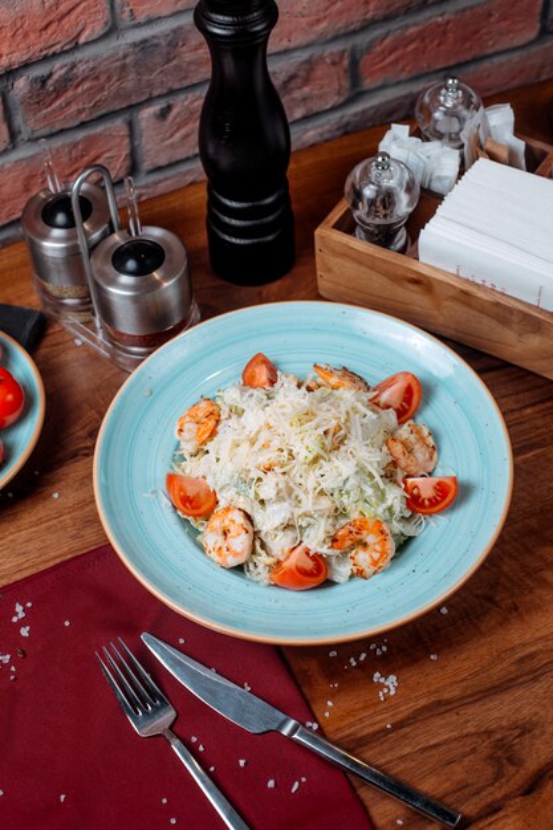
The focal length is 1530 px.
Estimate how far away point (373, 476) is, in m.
0.99
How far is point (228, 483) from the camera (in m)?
1.00
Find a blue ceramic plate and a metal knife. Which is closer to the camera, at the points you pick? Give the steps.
Blue ceramic plate: at (297, 350), depth ~ 109.4 cm
Metal knife: at (285, 725), depth ~ 92.9 cm
Depths: 92.9 < 109.4
Answer: metal knife
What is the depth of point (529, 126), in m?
1.29
